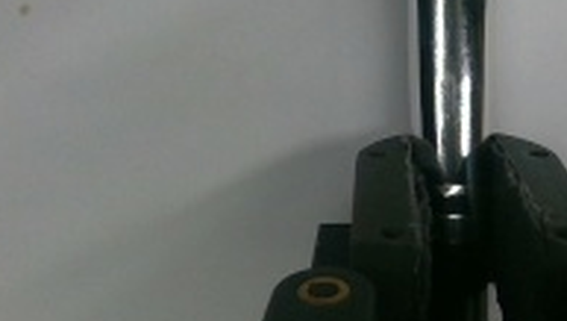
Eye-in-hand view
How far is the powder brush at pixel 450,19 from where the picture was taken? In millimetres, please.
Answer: 83 millimetres
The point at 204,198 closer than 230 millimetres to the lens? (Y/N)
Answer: Y
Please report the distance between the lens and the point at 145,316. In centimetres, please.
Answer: 11.7 centimetres
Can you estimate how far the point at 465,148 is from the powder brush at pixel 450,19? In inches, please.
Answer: 0.7 inches
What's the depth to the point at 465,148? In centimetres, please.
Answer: 8.4 centimetres
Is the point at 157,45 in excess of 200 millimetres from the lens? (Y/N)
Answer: N
